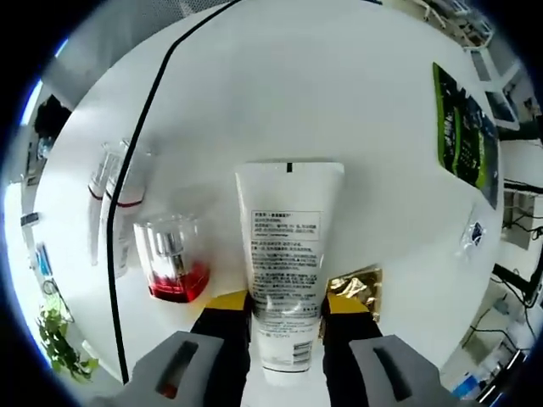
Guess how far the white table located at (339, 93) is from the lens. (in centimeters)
9.5
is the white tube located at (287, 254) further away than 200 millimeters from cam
no
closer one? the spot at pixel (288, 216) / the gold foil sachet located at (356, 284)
spot at pixel (288, 216)
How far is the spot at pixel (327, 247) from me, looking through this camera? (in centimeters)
9.1
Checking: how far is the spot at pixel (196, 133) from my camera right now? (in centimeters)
10.2
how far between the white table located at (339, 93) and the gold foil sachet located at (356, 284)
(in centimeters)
13.4
